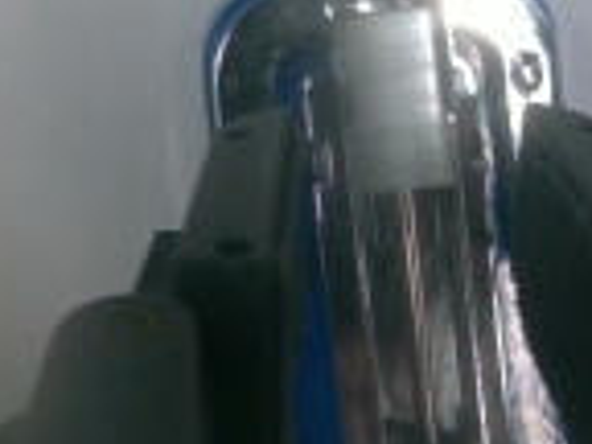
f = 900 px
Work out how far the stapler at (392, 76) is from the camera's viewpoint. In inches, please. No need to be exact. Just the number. 5
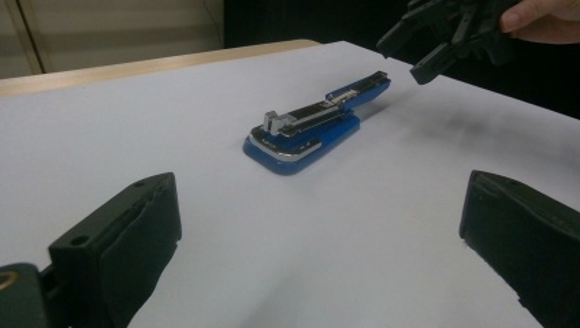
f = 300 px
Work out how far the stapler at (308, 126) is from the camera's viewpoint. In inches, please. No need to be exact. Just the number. 10
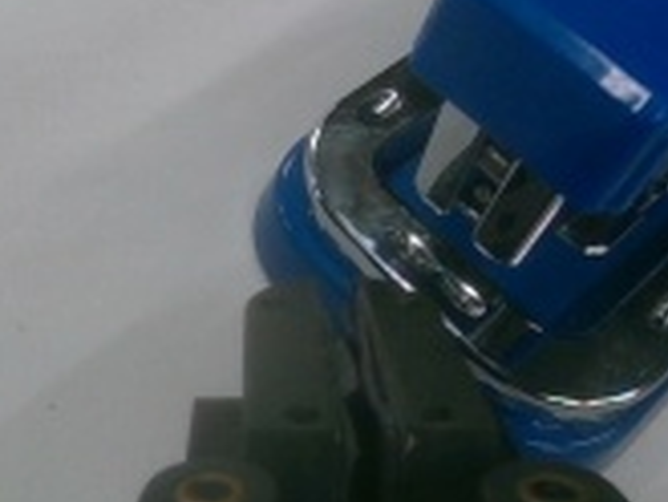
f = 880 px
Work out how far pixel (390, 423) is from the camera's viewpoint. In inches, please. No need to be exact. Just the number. 3
